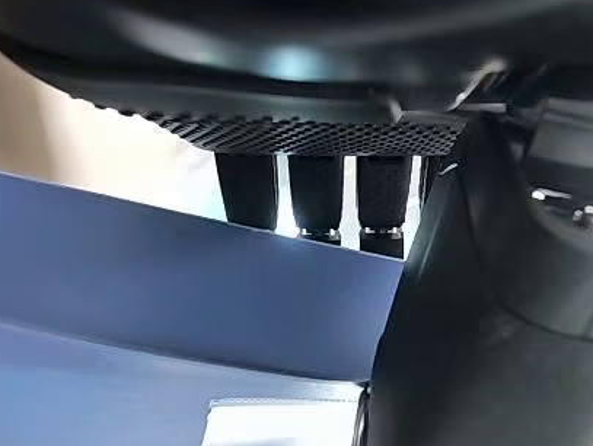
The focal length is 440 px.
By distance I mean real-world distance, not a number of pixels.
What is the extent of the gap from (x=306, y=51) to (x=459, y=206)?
29mm

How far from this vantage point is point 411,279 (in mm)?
71

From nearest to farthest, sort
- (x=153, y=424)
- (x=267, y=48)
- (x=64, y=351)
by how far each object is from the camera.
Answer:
(x=267, y=48) → (x=64, y=351) → (x=153, y=424)

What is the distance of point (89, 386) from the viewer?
4.01 inches

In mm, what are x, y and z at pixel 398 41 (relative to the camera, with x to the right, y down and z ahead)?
(11, -20, 48)

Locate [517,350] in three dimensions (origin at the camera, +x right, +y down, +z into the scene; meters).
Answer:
(0.030, 0.017, 0.056)

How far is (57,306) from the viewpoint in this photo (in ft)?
0.301

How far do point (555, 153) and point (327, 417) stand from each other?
0.274ft

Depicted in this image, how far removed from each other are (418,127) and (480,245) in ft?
0.103

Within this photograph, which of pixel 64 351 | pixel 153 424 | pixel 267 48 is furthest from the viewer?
pixel 153 424

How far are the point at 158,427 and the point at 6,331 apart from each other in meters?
0.045

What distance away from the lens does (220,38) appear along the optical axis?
52 mm

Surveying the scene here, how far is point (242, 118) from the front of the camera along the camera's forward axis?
7.1cm

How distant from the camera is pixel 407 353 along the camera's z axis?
7.1 centimetres

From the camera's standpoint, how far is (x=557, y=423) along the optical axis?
0.200 feet

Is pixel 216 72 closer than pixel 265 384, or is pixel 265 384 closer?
pixel 216 72

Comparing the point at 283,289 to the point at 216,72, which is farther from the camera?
the point at 283,289

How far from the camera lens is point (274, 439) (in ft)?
0.394

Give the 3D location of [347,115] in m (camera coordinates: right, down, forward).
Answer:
(0.007, -0.015, 0.063)

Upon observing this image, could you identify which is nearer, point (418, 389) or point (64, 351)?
point (418, 389)

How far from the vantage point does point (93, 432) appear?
11.9 centimetres
